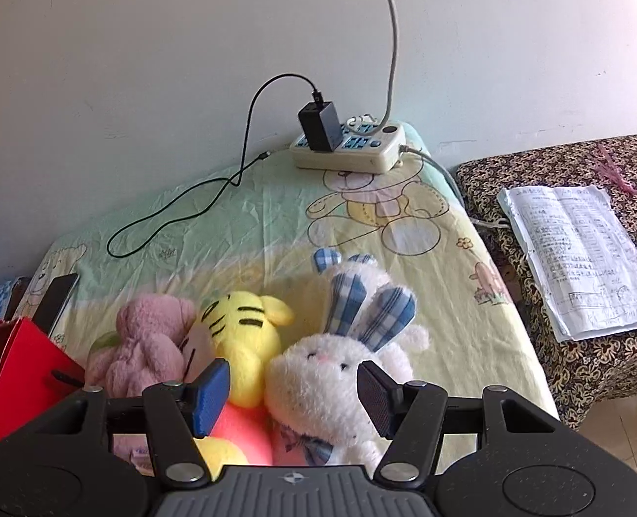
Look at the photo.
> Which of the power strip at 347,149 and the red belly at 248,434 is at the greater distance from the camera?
I think the power strip.
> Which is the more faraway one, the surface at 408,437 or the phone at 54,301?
The phone at 54,301 is further away.
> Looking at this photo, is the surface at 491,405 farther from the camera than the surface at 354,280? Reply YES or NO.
NO
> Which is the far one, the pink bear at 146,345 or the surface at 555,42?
Looks like the surface at 555,42.
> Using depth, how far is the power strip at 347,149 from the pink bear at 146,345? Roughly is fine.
Looks like 0.37 m.
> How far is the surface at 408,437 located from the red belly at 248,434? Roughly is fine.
It's about 0.17 m.
